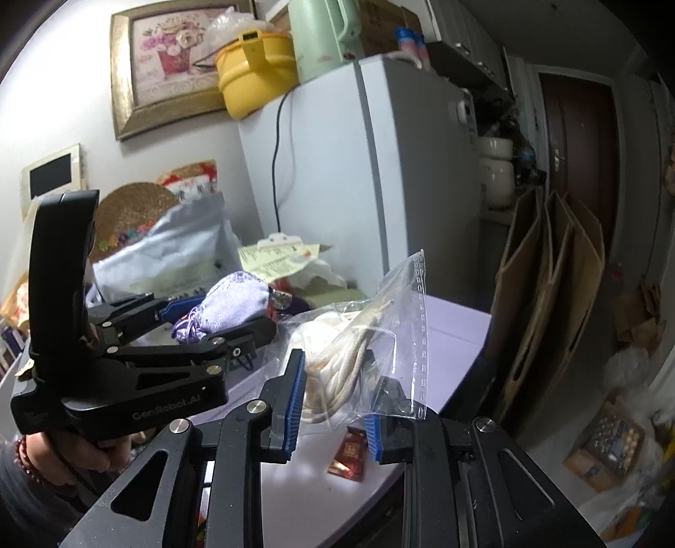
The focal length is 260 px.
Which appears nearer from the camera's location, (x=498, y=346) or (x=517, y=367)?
(x=517, y=367)

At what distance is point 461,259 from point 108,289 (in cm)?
73.6

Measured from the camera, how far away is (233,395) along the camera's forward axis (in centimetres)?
30.7

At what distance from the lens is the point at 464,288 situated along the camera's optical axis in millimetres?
703

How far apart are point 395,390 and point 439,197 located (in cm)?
46.9

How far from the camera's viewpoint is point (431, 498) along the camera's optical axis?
42 millimetres

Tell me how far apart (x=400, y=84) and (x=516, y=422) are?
85.9cm

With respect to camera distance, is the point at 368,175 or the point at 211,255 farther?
the point at 368,175

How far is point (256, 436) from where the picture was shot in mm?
67

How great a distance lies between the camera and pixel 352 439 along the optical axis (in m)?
0.264

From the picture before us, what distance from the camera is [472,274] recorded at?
0.733m

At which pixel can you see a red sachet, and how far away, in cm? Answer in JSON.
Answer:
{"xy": [348, 453], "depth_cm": 25.2}

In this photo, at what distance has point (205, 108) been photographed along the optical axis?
0.554m

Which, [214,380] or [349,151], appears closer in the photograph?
[214,380]

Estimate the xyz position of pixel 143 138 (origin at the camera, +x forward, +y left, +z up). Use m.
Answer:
(0.488, 0.522, 0.413)

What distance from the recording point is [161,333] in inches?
10.41

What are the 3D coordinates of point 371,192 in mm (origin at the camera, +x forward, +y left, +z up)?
(411, -65, 159)

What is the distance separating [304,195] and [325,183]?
0.080 meters
